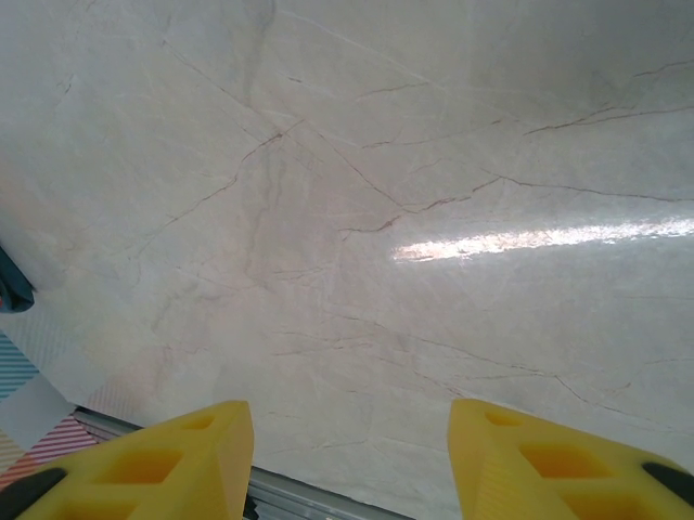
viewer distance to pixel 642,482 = 6 cm
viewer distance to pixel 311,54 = 14 cm
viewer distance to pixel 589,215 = 13 cm
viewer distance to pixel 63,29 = 19 cm
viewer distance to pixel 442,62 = 12 cm
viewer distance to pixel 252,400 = 32 cm
